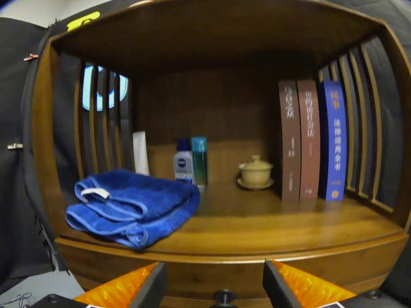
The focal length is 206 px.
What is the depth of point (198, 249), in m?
0.232
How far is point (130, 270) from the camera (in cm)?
22.5
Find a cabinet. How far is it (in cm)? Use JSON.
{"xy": [223, 260], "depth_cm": 21.1}
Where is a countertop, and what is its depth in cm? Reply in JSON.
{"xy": [260, 223], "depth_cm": 29.3}
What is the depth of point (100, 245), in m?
0.235
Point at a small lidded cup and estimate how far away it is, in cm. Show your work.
Location: (256, 171)
Opposite edges: (238, 172), (270, 172)
Apparent span = 270 - 238 = 32 px
Real span ≈ 7.2 cm
Depth = focal length * real span / apparent span = 206 * 7.2 / 32 = 46.4 cm
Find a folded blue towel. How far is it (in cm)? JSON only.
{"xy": [132, 206], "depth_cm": 26.2}
